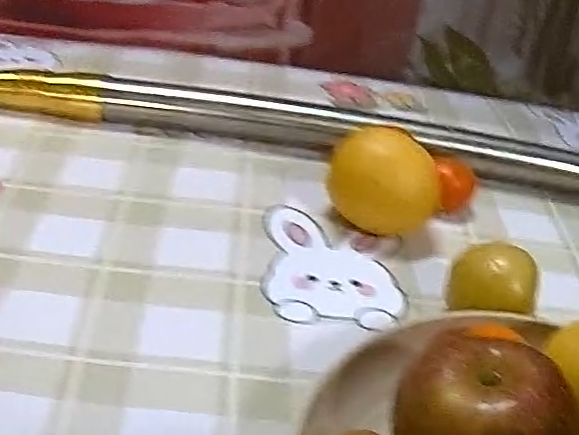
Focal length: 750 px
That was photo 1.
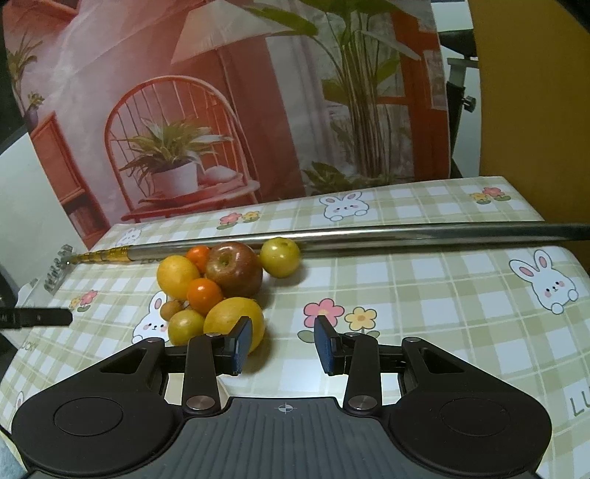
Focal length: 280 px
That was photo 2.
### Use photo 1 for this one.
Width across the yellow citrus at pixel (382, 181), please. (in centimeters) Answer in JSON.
{"value_cm": 6.0}

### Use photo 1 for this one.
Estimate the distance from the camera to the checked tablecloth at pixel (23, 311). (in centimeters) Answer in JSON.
{"value_cm": 31.0}

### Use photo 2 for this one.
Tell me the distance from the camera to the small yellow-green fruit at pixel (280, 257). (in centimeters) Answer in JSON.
{"value_cm": 30.7}

